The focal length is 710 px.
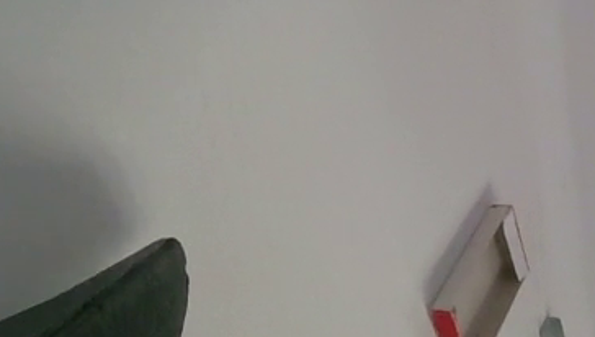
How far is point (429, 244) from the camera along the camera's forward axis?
26.1 cm

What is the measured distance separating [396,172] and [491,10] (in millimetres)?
104

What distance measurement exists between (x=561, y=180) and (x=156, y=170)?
0.272 metres

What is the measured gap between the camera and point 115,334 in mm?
117

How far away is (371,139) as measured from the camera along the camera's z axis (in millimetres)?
231

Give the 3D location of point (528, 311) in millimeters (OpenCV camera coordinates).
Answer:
(115, 71, 336)

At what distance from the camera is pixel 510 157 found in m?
0.319

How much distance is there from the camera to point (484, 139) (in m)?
0.298

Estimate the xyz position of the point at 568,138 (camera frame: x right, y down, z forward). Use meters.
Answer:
(0.153, -0.017, 0.382)

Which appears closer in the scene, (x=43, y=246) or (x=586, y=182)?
(x=43, y=246)

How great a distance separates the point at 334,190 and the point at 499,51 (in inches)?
5.38

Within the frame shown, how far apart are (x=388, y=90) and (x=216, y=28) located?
0.079 meters

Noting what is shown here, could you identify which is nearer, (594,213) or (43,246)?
(43,246)

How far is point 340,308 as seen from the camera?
0.718ft

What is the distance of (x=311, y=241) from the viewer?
8.17 inches

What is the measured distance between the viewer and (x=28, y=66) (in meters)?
0.143

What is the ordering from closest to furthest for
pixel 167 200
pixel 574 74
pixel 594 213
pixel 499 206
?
1. pixel 167 200
2. pixel 499 206
3. pixel 574 74
4. pixel 594 213

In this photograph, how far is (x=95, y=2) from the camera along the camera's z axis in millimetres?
154

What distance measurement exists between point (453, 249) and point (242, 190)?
0.119 m

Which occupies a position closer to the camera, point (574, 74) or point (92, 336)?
point (92, 336)

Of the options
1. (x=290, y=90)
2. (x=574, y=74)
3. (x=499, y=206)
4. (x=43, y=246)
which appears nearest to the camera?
(x=43, y=246)

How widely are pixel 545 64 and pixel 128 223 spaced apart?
26.3 centimetres

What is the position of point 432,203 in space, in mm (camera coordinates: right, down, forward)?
(51, 13, 262)
